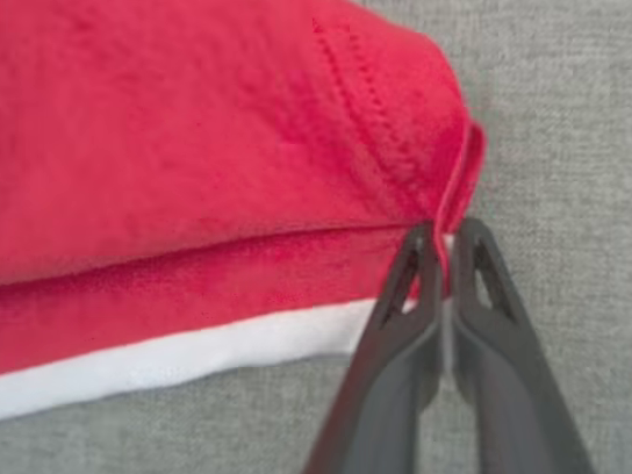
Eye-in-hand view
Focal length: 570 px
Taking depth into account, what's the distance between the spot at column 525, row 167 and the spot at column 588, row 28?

I get 32 mm.

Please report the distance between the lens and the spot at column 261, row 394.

Roughly 125 mm from the viewpoint.

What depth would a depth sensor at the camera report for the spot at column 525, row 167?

The camera is 108 mm from the spot at column 525, row 167.

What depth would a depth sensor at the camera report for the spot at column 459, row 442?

About 111 mm from the camera.

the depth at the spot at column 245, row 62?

Close to 111 mm.

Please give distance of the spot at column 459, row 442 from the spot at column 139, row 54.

Approximately 99 mm.

